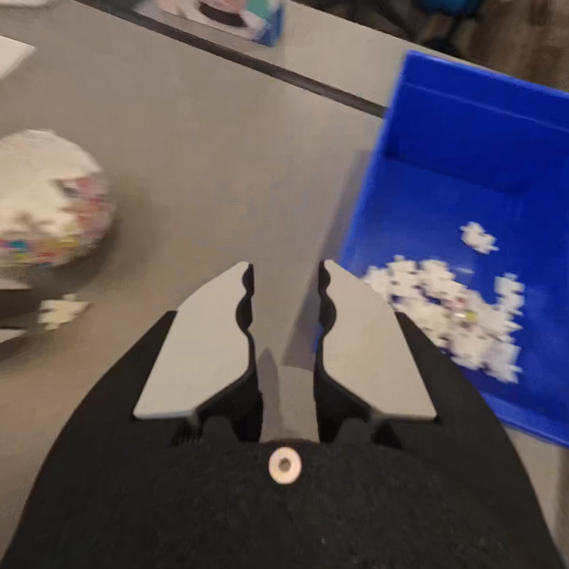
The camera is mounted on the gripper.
Estimate how far the puzzle box at pixel 219,7 lies from the blue bin at pixel 483,173 in the physical scene. Give it in metres.
about 0.434m

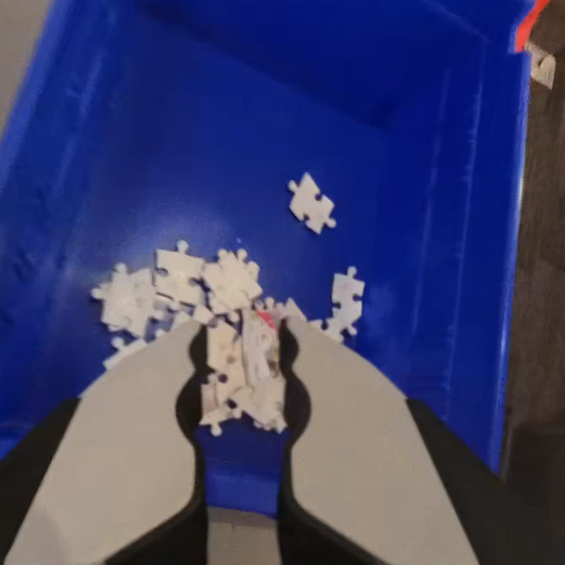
Estimate how far the blue bin at pixel 64,175 lies from the spot at 251,87 in the physical scene. Give it in metres.
about 0.161m

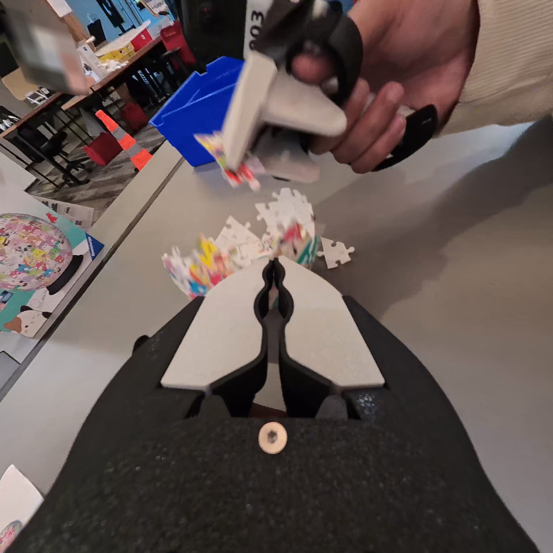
Estimate how far the half-built puzzle ball at pixel 239,242 lies from the grey table at pixel 448,239 in the physical scene. Give it in metres.
about 0.177m

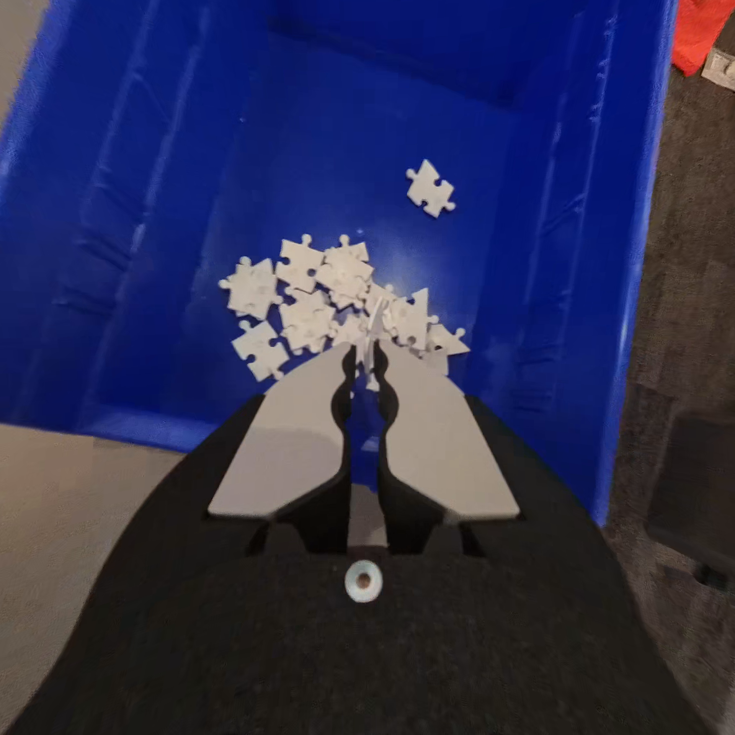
Estimate how far the blue bin at pixel 119,199 lies from the spot at 629,462 in the physical scene. Give it in metres.
about 1.302m

